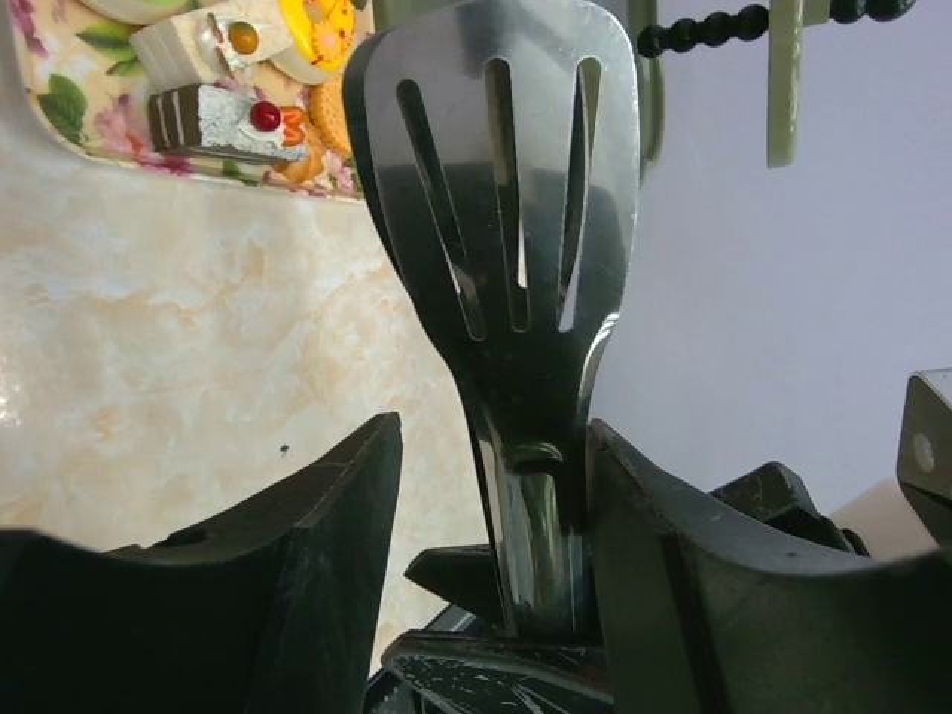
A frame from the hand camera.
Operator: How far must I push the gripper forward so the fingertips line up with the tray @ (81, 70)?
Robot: ~6.4 inches.
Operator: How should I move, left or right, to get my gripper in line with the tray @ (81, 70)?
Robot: Left.
